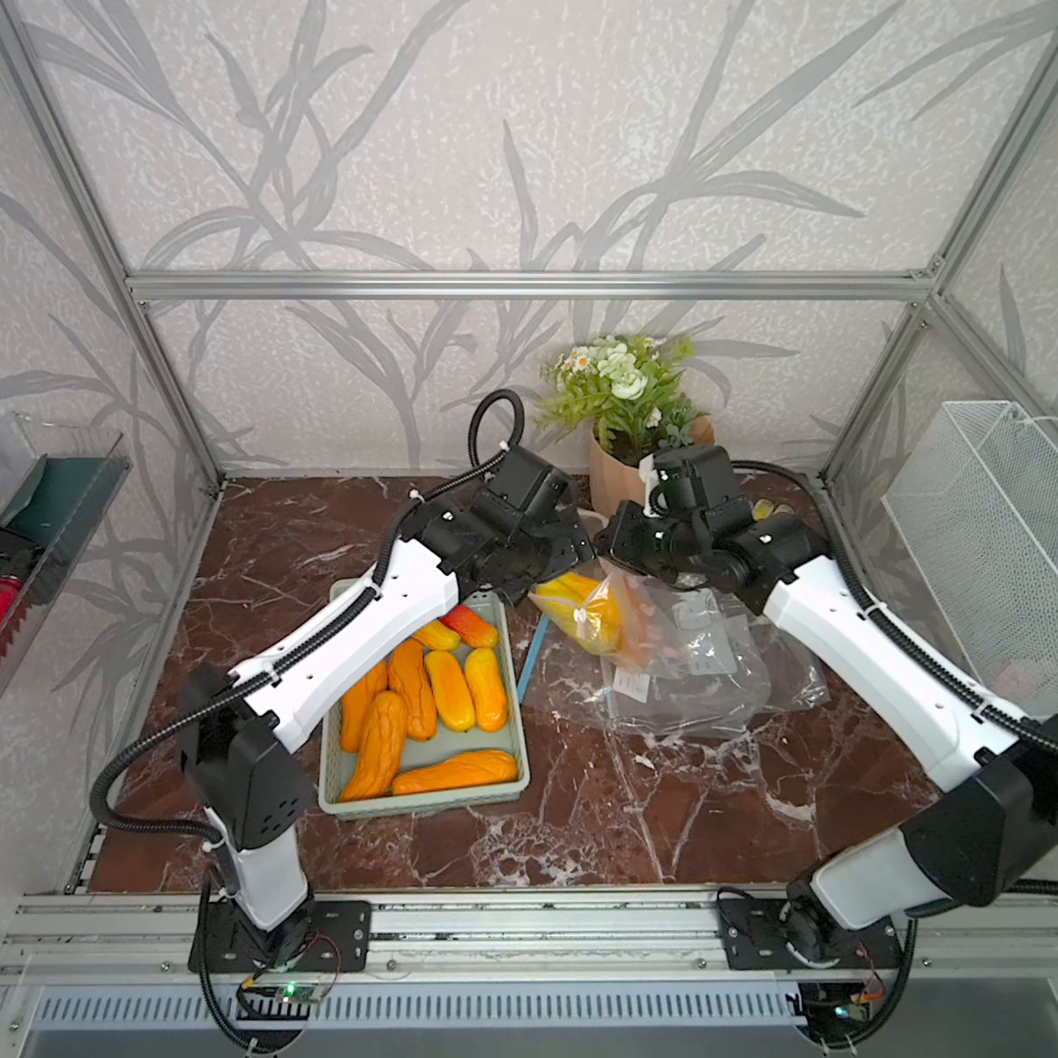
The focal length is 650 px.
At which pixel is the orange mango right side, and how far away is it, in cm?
(480, 667), 91.9 cm
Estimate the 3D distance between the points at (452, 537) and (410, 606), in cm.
6.9
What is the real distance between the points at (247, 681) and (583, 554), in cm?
37.1
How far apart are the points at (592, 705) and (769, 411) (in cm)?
63.6
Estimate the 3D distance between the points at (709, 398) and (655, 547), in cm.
58.8
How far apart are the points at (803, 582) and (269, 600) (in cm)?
81.6
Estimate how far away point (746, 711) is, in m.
0.875
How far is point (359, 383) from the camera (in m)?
1.122
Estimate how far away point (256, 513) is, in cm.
117.2
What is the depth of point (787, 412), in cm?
117.4
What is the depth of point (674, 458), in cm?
61.1
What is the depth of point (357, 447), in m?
1.230
